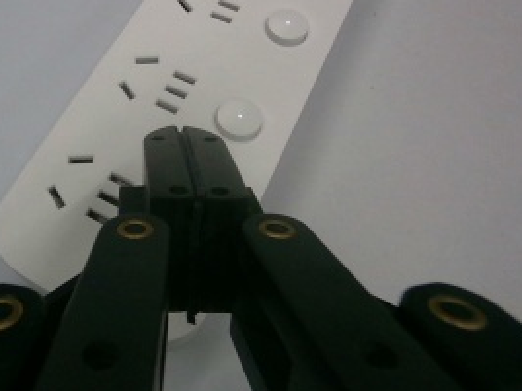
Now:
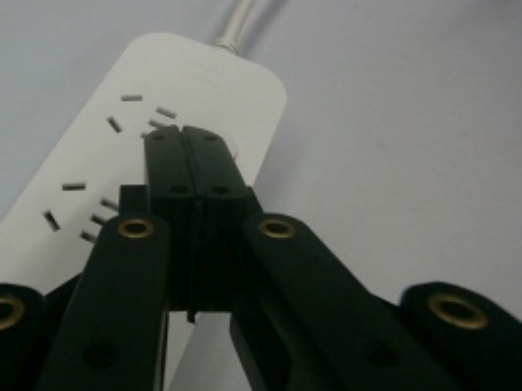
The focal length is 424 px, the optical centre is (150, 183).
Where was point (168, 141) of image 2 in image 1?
on the gripper
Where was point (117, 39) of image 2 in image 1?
out of view
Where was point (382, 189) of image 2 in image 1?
[472, 16]
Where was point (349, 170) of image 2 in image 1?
[440, 0]
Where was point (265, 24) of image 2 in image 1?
out of view
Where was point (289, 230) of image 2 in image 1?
on the gripper
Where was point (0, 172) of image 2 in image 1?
out of view
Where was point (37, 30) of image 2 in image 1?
out of view
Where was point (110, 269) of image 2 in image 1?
on the gripper
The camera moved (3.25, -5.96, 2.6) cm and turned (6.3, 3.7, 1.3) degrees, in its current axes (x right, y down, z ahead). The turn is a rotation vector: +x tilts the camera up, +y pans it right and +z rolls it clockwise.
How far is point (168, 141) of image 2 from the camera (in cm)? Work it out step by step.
In image 1: it moves with the camera, so can't triangulate
Depth by eye: about 11.1 cm
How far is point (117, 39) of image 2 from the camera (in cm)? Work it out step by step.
In image 1: out of view, so can't triangulate
Depth by eye: about 22.0 cm
